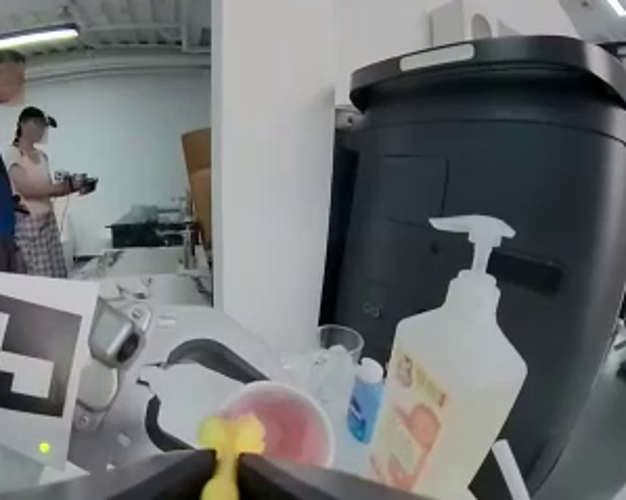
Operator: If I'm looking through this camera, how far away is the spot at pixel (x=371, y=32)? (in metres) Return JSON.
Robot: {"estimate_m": 1.596}
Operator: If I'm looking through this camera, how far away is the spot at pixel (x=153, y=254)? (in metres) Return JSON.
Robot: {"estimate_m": 1.151}
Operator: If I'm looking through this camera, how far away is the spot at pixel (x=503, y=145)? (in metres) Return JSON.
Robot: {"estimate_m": 0.458}
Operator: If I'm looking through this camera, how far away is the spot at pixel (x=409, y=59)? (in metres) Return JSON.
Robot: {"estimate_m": 0.485}
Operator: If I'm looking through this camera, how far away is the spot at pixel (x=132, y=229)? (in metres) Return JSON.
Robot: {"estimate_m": 1.454}
